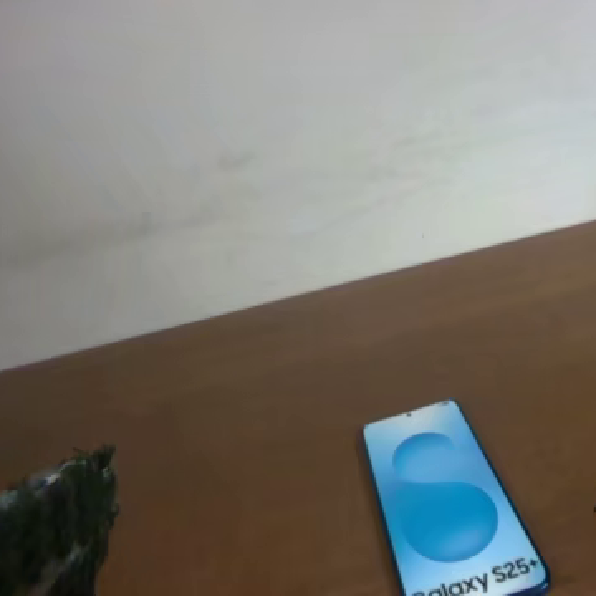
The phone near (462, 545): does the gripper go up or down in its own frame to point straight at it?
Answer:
down
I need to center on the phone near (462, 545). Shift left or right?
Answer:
right
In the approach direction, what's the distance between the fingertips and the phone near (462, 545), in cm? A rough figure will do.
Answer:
13
